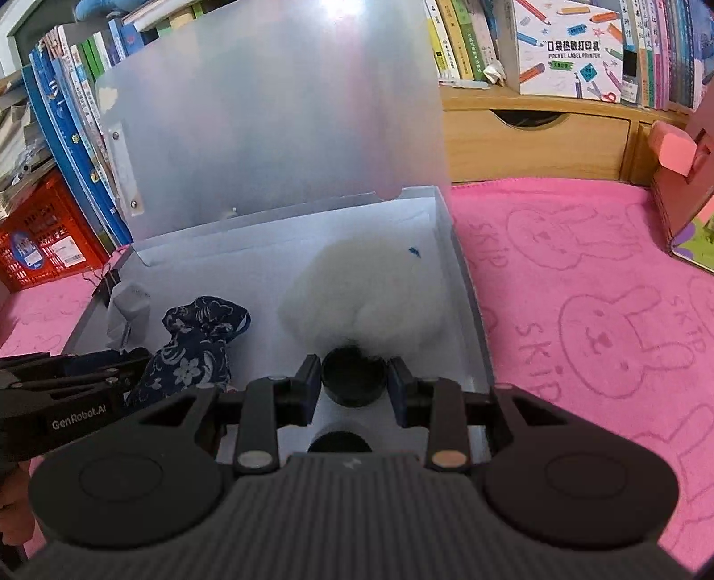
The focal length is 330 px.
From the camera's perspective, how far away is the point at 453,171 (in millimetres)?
277

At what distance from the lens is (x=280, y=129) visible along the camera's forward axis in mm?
240

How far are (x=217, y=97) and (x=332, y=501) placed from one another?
0.285 metres

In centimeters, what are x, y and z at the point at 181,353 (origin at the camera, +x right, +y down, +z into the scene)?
(-9.8, 3.9, 16.8)

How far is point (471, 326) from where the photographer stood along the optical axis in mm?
160

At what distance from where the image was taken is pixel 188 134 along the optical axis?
244 mm

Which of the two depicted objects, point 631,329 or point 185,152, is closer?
point 631,329

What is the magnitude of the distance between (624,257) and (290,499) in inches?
11.00

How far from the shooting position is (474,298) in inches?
6.36

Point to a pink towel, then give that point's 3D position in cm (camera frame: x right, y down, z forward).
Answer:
(580, 312), at (14.6, 1.8, 17.8)

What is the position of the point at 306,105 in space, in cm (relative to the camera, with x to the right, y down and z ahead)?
(-3.7, -13.8, 22.9)

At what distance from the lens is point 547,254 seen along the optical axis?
218 mm

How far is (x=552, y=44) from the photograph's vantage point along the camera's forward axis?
189 millimetres

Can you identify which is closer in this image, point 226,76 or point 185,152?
point 226,76

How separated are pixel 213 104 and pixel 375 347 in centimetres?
23.3

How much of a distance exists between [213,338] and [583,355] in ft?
0.710

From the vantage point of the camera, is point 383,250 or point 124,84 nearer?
point 383,250

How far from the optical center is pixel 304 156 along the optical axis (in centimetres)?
25.0
